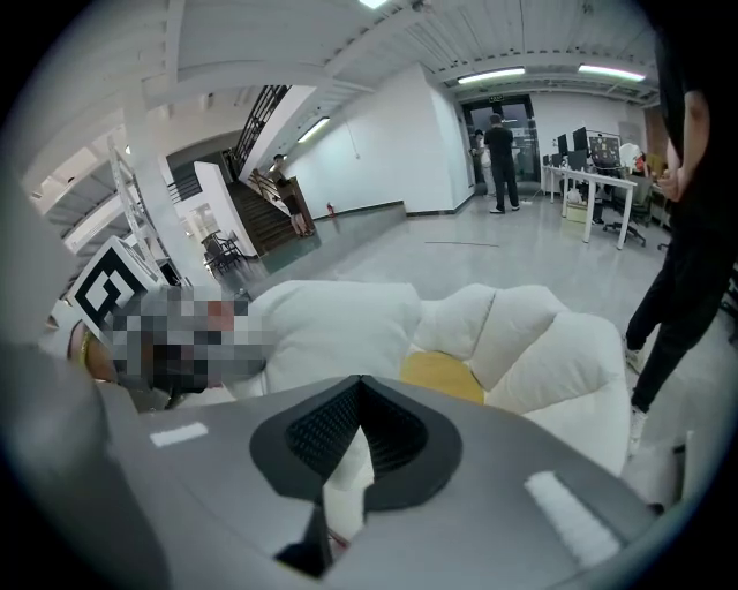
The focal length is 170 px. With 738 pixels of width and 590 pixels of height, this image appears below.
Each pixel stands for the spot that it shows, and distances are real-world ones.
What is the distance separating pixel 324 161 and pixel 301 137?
86.5 cm

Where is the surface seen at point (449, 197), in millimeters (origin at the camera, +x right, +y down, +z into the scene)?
(1525, -1747, 2830)

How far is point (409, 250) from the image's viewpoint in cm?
208.5

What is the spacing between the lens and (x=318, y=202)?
190.20 inches

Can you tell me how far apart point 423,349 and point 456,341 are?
13.0cm

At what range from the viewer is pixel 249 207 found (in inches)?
159.44

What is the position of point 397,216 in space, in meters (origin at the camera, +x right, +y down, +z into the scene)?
(0.614, -1.533, 3.338)

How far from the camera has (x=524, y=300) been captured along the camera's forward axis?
0.398m

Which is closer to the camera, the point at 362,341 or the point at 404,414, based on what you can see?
the point at 404,414

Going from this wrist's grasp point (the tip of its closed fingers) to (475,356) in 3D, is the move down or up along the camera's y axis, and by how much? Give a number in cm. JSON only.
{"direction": "down", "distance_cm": 17.2}

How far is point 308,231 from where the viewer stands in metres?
3.673

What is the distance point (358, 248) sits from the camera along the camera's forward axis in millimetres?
2684

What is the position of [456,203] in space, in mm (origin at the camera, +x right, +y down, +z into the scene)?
(1729, -1714, 2955)

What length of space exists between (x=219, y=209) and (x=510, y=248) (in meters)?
5.371

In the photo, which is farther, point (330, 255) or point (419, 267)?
point (330, 255)

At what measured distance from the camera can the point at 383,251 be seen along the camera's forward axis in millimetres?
2269

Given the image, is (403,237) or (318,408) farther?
(403,237)

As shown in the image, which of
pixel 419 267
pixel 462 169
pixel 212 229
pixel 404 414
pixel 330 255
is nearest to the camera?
pixel 404 414

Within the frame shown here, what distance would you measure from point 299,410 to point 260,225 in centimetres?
482.6

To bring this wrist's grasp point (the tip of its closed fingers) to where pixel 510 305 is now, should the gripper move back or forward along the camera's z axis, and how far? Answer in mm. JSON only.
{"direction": "forward", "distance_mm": 329}

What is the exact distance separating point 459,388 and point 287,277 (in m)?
2.057

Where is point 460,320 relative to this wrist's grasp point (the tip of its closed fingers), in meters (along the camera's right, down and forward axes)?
(0.342, 0.052, 0.469)

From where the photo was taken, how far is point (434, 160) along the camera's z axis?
2.596m

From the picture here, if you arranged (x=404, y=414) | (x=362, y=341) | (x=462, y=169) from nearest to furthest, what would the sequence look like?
(x=404, y=414)
(x=362, y=341)
(x=462, y=169)

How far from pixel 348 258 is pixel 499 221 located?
2319mm

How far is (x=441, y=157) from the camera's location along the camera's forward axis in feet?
8.180

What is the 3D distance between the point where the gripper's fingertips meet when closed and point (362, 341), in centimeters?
3.6
